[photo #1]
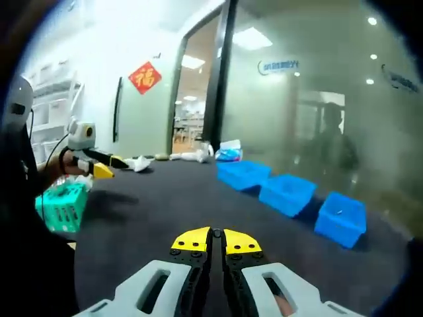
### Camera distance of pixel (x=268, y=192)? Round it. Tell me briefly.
About 13 in from the camera.

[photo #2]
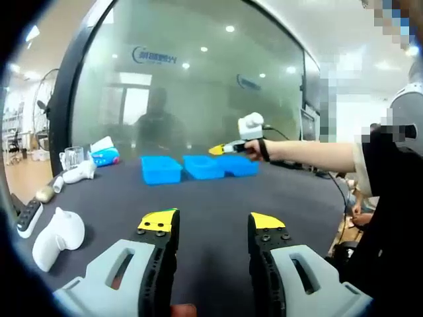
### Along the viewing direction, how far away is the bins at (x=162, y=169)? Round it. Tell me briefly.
15 in or so.

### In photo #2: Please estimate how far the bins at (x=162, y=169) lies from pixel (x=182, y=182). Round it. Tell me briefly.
Around 3 in.

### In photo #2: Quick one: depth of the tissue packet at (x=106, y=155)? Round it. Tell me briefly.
Close to 17 in.

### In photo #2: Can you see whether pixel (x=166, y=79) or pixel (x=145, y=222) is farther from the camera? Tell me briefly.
Pixel (x=166, y=79) is further away.

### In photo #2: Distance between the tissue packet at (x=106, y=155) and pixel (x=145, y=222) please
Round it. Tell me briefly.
Estimated: 21 in.

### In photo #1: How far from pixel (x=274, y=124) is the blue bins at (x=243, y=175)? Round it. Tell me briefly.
~14 in

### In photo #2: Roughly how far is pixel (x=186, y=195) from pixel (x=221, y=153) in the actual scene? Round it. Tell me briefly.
About 7 in, straight-line.

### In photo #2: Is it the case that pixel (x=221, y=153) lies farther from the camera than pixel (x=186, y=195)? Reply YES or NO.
YES

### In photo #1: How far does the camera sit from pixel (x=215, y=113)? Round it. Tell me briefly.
35 in from the camera.

